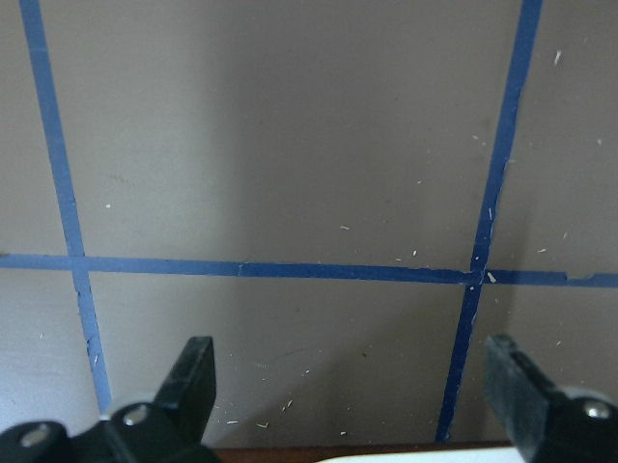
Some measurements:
Of point [112, 442] and point [474, 160], nearest the camera position is point [112, 442].
Point [98, 114] lies at roughly 9.3 inches from the camera.
The camera sees point [424, 112] at a depth of 9.2 inches.
The distance of point [474, 160] from point [521, 264] is about 2.9 inches.
